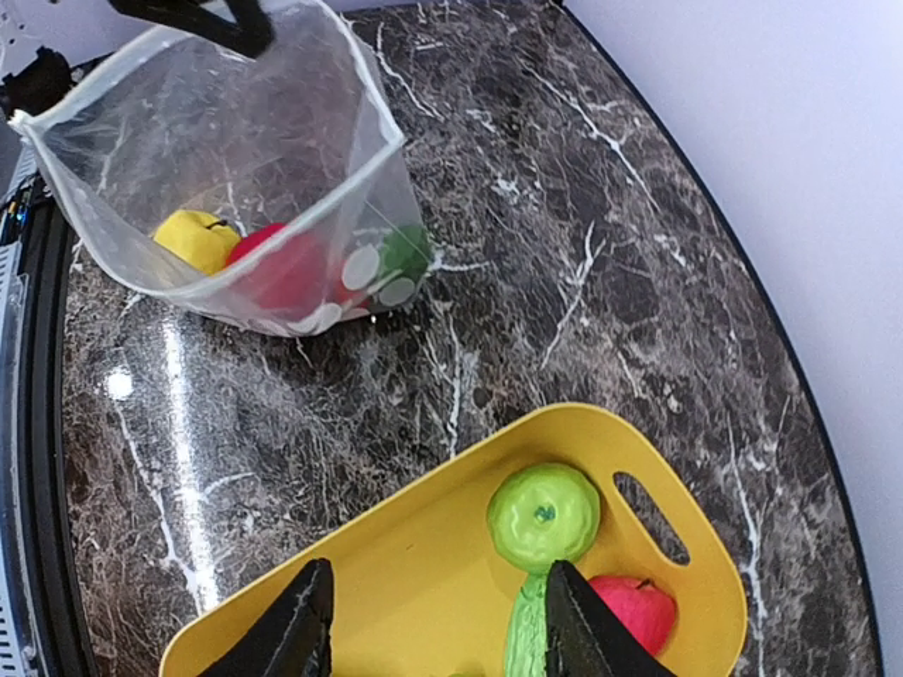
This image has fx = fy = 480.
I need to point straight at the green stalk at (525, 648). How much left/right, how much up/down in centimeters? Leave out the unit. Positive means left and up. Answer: -5.6, -21.1
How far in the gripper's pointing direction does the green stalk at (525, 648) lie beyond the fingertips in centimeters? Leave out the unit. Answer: 9.4
